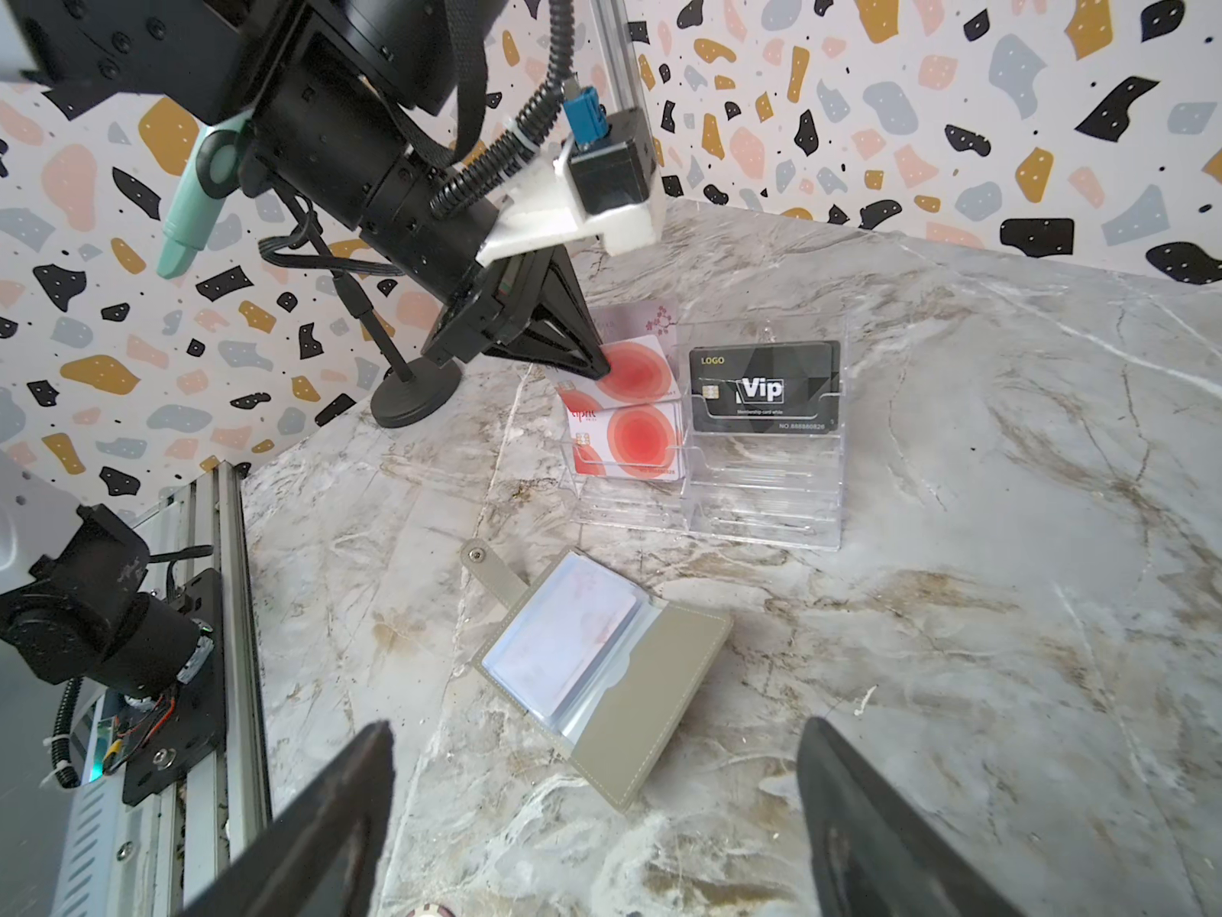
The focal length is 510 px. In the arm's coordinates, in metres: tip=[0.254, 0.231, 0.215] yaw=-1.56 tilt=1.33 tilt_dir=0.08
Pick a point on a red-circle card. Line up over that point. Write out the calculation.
Red-circle card: at (633, 369)
Going straight down, the gripper lands: below the picture
Error right in the picture ≈ -0.002 m
Error up in the picture ≈ 0.256 m
Picture right, in the arm's axes = (cos(yaw), sin(yaw)) = (cos(-1.56), sin(-1.56)) = (0.011, -1.000)
Picture up, in the arm's axes = (-sin(yaw), cos(yaw)) = (1.000, 0.011)
Move = error right * picture right + error up * picture up = -0.002 * (0.011, -1.000) + 0.256 * (1.000, 0.011) = (0.256, 0.005) m
Target = tip + move = (0.254, 0.231) + (0.256, 0.005) = (0.510, 0.236) m
Length of the move = sqrt(0.256^2 + 0.005^2) = 0.256 m
Already lined up (within 0.02 m)? 0.256 >= 0.02, so no
